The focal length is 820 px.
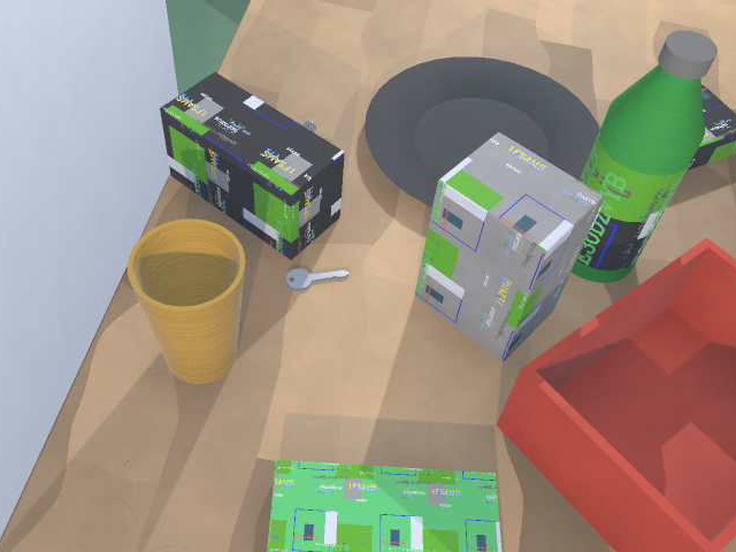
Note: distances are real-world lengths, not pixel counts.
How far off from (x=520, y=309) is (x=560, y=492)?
0.386ft

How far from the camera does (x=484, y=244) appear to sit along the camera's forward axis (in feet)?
1.69

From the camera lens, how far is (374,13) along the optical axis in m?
0.82

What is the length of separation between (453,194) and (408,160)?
0.18 meters

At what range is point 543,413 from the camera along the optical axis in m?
0.49

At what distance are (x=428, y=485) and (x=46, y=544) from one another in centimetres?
23.1

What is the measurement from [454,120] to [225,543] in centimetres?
41.4

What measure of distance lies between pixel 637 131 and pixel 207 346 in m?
0.30

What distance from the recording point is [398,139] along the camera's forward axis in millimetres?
696

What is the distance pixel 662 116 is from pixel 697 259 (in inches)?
4.31

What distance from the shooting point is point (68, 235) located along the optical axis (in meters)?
1.14

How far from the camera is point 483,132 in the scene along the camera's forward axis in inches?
28.24

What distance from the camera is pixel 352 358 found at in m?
0.57

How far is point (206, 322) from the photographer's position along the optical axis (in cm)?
48.1

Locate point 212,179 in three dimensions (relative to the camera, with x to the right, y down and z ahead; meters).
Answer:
(-0.120, -0.074, 0.622)

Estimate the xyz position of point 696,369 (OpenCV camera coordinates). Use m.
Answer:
(0.229, 0.066, 0.585)

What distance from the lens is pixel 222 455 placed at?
0.52 meters

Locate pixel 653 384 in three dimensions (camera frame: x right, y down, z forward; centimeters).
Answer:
(19.7, 7.5, 57.5)
